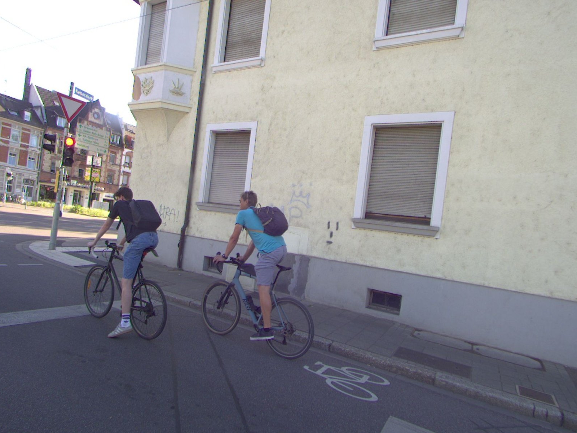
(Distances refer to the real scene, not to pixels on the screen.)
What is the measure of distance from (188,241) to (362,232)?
438 cm

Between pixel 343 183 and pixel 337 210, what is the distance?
53cm

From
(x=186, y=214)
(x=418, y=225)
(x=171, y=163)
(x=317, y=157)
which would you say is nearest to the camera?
(x=418, y=225)

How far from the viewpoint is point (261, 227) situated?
14.6 feet

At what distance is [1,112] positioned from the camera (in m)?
48.4

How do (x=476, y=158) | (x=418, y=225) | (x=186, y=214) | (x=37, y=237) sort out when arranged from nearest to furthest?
(x=476, y=158) → (x=418, y=225) → (x=186, y=214) → (x=37, y=237)

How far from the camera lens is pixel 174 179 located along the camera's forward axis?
9295mm

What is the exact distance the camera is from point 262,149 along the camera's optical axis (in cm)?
799

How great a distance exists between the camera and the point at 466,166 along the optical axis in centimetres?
613

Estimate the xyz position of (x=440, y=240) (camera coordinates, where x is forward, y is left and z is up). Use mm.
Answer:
(6213, -2575, -394)

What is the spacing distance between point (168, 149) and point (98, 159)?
1091 inches

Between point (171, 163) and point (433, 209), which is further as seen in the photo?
point (171, 163)

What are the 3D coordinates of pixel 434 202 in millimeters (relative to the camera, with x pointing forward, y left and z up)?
(6343, -2526, 223)

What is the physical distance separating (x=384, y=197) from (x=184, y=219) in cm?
501

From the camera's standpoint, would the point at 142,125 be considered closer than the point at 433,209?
No

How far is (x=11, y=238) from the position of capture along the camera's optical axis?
11159 millimetres

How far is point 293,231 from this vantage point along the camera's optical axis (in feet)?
14.7

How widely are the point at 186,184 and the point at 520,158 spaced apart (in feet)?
23.2

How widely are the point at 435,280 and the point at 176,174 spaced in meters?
6.59

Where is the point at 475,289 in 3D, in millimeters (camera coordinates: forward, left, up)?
(5852, -2975, -1125)

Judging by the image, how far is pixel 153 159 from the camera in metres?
9.74

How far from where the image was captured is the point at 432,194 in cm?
647

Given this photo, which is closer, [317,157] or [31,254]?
[317,157]
